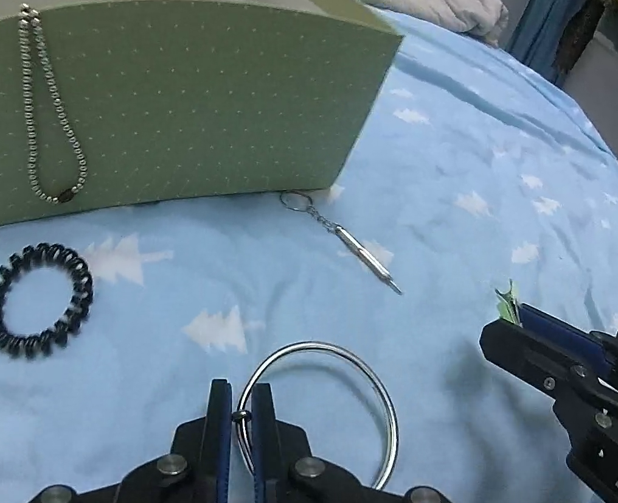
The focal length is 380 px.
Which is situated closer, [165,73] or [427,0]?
[165,73]

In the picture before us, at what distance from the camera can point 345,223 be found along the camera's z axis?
0.218m

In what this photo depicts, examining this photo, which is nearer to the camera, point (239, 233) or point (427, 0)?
point (239, 233)

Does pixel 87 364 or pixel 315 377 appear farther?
pixel 315 377

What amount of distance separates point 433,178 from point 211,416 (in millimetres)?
247

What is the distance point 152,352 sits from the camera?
13.4 centimetres

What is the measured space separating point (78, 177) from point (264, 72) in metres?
0.099

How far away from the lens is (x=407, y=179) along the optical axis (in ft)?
0.870

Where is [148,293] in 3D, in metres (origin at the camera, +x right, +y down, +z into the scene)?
(-0.068, 0.017, 0.150)

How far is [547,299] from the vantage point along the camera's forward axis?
23.3cm

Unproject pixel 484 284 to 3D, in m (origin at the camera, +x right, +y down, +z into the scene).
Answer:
(0.114, 0.018, 0.222)

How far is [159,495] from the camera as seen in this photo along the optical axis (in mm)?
61

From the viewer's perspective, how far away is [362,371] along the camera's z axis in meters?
0.157

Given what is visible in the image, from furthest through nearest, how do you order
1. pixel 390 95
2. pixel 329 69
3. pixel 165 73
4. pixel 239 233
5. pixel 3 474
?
pixel 390 95 > pixel 239 233 > pixel 329 69 > pixel 165 73 > pixel 3 474

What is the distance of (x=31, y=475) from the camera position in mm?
89

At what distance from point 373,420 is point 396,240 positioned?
0.361ft

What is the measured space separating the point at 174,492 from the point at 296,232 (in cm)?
15.0

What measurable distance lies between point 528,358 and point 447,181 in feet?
0.611

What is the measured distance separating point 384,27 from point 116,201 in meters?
0.163

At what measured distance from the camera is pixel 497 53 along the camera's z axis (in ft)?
2.583

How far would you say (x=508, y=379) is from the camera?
17.8 centimetres

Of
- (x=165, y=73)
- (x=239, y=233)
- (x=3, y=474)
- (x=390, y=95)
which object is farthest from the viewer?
(x=390, y=95)

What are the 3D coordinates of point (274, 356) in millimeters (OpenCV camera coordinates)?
(-13, 41, 143)
